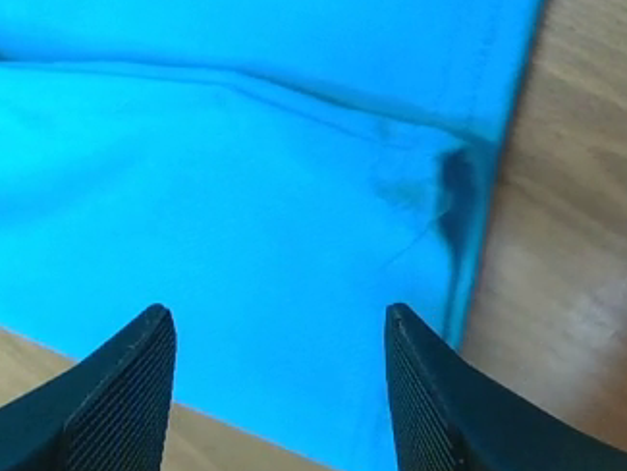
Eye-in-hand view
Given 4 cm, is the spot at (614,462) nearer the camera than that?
no
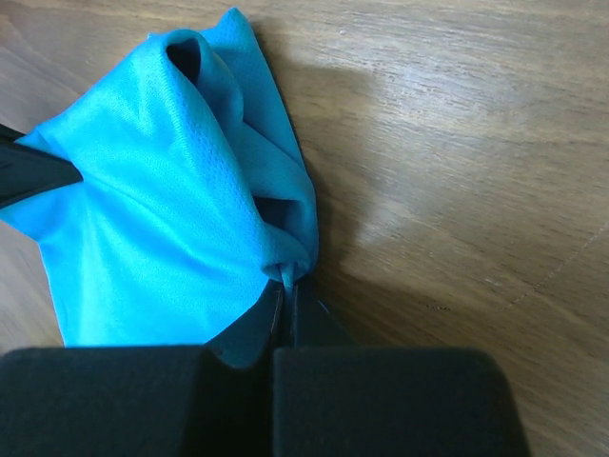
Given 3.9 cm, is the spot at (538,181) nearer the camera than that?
no
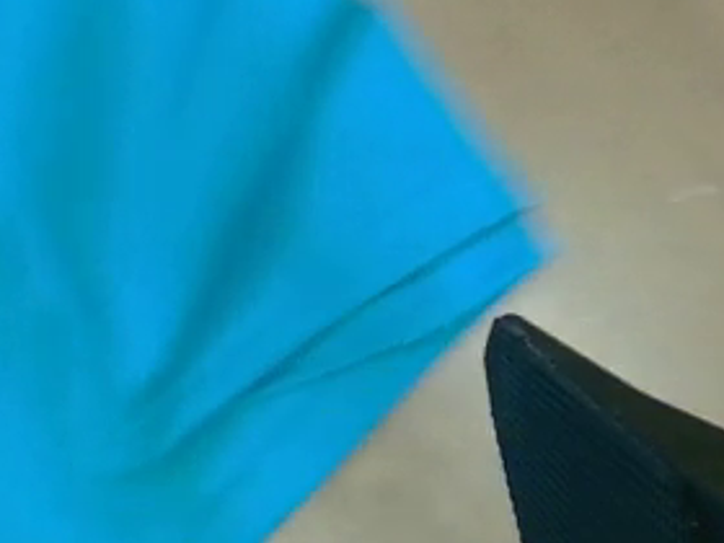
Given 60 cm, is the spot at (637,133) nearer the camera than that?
yes
